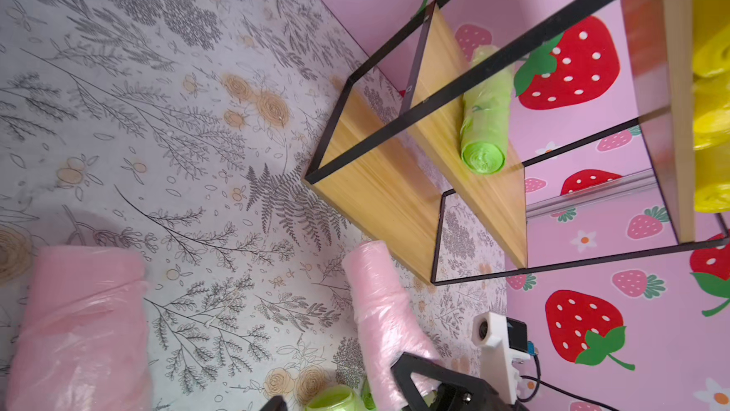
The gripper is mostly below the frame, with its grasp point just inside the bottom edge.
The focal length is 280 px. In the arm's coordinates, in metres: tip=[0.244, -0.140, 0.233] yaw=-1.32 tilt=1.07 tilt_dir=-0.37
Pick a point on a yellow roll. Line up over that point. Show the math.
Yellow roll: at (722, 117)
Spot straight below the gripper: (200, 371)
Error right in the image ~ 0.205 m
Error up in the image ~ 0.165 m
Image right, in the arm's axes = (cos(yaw), sin(yaw)) = (cos(-1.32), sin(-1.32)) = (0.248, -0.969)
Image up, in the arm's axes = (-sin(yaw), cos(yaw)) = (0.969, 0.248)
Move = error right * image right + error up * image up = 0.205 * (0.248, -0.969) + 0.165 * (0.969, 0.248) = (0.211, -0.158) m
Goal = tip + move = (0.244, -0.140) + (0.211, -0.158) = (0.455, -0.298) m
Length of the move = sqrt(0.211**2 + (-0.158)**2) = 0.264 m
Lined up already (within 0.02 m)? 0.264 >= 0.02, so no
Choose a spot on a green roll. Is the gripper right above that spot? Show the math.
Green roll: at (486, 101)
Spot straight below the gripper: (200, 371)
Error right in the image ~ 0.156 m
Error up in the image ~ 0.243 m
Image right, in the arm's axes = (cos(yaw), sin(yaw)) = (cos(-1.32), sin(-1.32)) = (0.248, -0.969)
Image up, in the arm's axes = (-sin(yaw), cos(yaw)) = (0.969, 0.248)
Move = error right * image right + error up * image up = 0.156 * (0.248, -0.969) + 0.243 * (0.969, 0.248) = (0.274, -0.091) m
Goal = tip + move = (0.244, -0.140) + (0.274, -0.091) = (0.518, -0.231) m
Length of the move = sqrt(0.274**2 + (-0.091)**2) = 0.289 m
Lined up (within 0.02 m)? 0.289 >= 0.02, so no
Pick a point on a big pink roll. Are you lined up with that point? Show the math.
Big pink roll: at (389, 332)
Spot straight below the gripper: (200, 371)
Error right in the image ~ 0.103 m
Error up in the image ~ 0.029 m
Image right, in the arm's axes = (cos(yaw), sin(yaw)) = (cos(-1.32), sin(-1.32)) = (0.248, -0.969)
Image up, in the arm's axes = (-sin(yaw), cos(yaw)) = (0.969, 0.248)
Move = error right * image right + error up * image up = 0.103 * (0.248, -0.969) + 0.029 * (0.969, 0.248) = (0.054, -0.093) m
Goal = tip + move = (0.244, -0.140) + (0.054, -0.093) = (0.298, -0.233) m
Length of the move = sqrt(0.054**2 + (-0.093)**2) = 0.108 m
Lined up (within 0.02 m)? 0.108 >= 0.02, so no
